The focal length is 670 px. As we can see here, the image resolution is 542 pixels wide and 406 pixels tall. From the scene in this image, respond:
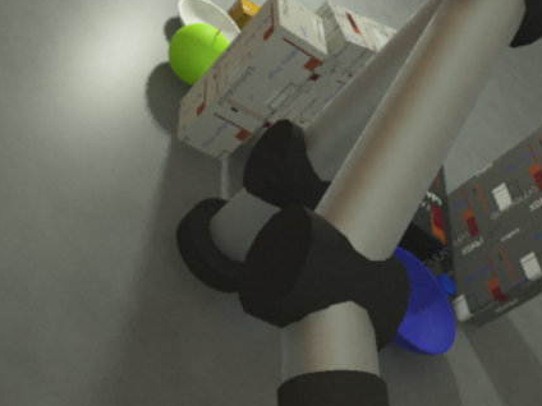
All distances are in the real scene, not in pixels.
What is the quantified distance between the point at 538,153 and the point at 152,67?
57.2cm

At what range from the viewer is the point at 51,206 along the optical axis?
65.7 centimetres

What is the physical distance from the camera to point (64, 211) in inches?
26.11

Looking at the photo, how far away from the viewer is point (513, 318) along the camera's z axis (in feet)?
3.70

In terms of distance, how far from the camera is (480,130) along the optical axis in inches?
60.77

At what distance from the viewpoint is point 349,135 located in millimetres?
608

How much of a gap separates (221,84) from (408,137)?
36.0 centimetres

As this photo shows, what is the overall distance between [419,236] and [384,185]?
1.825ft

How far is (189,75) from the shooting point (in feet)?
2.88

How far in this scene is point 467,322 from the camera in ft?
3.35

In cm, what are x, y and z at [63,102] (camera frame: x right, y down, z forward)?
(-23.0, -11.1, 74.5)

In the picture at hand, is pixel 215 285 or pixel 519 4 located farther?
pixel 215 285

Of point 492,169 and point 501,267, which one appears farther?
point 492,169

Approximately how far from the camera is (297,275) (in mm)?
421

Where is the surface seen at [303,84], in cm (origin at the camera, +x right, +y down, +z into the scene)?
(4.1, -14.8, 83.8)

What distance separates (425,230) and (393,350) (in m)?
0.20
